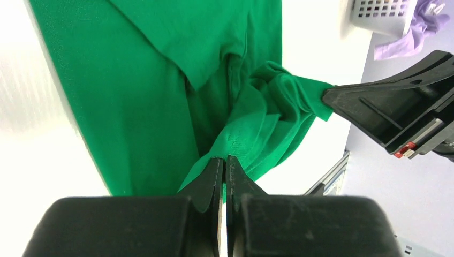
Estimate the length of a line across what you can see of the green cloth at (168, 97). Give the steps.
True span ≈ 22.0 cm
Edges: (67, 97), (320, 97)
Apparent span = 320 - 67 = 253 px
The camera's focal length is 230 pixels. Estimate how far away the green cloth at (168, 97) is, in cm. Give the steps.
Distance = focal length · true span / apparent span = 230 · 22.0 / 253 = 20.0 cm
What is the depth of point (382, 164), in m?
0.716
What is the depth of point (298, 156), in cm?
46.9
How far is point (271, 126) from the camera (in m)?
0.190
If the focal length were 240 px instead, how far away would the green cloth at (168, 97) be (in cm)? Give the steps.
Distance = focal length · true span / apparent span = 240 · 22.0 / 253 = 20.9 cm
